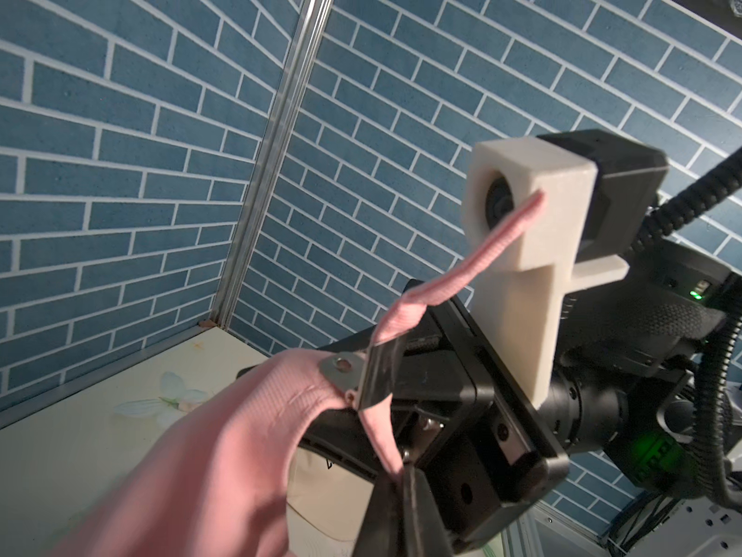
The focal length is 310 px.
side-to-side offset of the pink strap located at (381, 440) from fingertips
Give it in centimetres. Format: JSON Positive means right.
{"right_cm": -0.5}

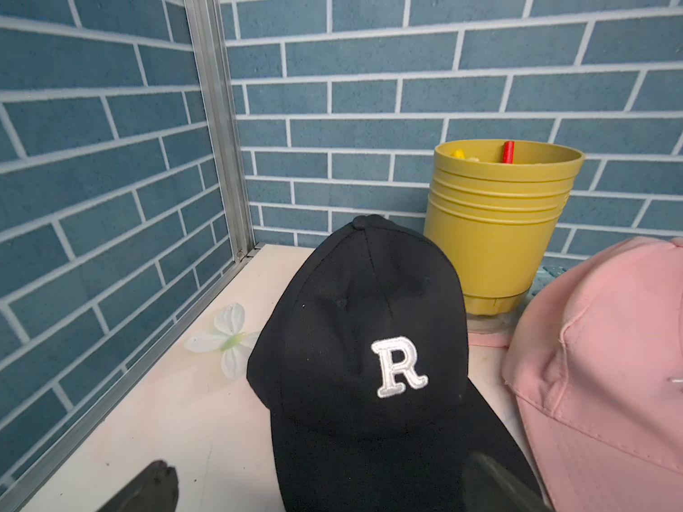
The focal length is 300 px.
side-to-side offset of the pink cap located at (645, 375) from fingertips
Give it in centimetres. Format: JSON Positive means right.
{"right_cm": 20.9}

